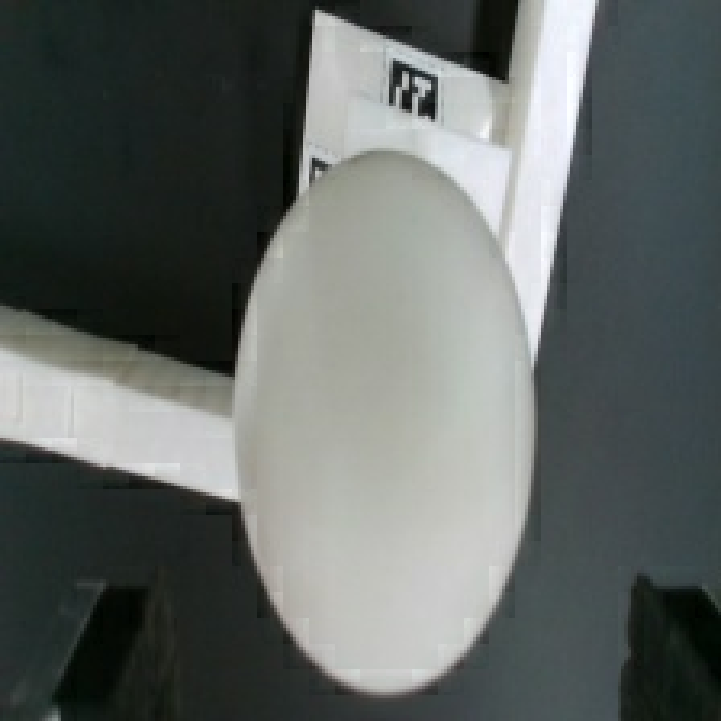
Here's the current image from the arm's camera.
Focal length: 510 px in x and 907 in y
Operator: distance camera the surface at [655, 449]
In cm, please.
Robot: 26 cm
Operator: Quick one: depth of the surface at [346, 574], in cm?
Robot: 8 cm
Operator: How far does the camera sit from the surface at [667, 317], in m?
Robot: 0.25 m
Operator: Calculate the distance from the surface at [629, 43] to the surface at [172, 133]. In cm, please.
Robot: 20 cm
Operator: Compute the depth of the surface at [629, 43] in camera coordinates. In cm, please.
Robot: 23 cm
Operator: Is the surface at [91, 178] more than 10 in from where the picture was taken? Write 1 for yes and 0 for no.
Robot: 0
